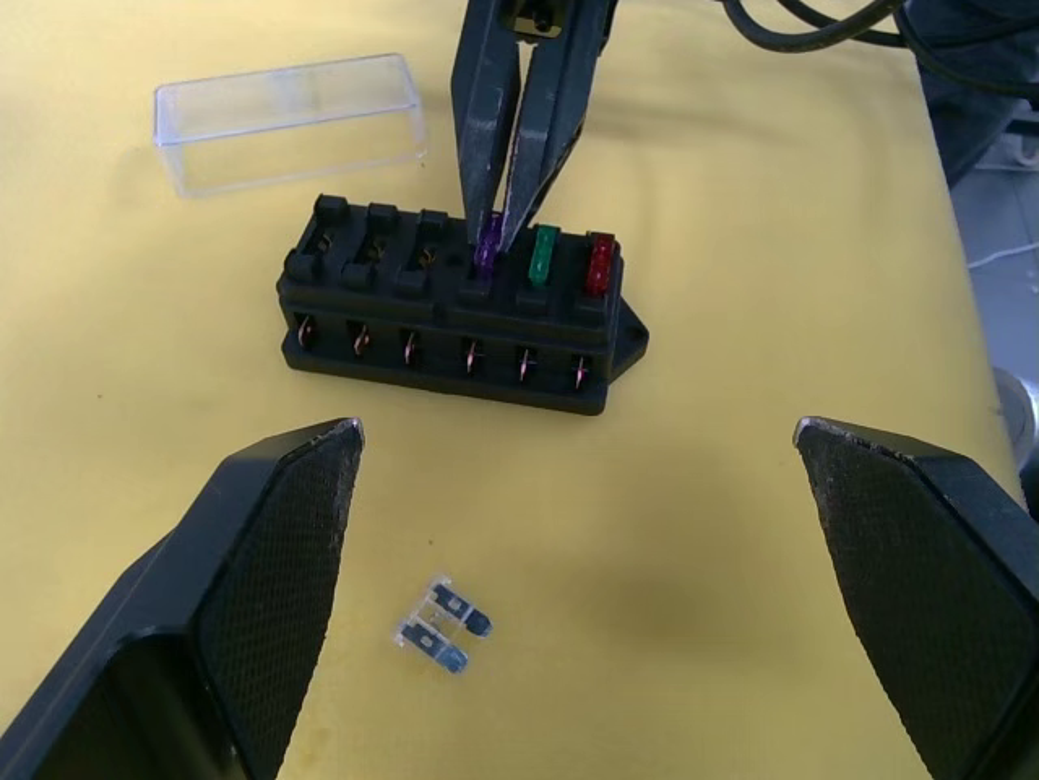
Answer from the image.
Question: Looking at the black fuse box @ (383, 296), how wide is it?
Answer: I'd estimate 4.1 cm.

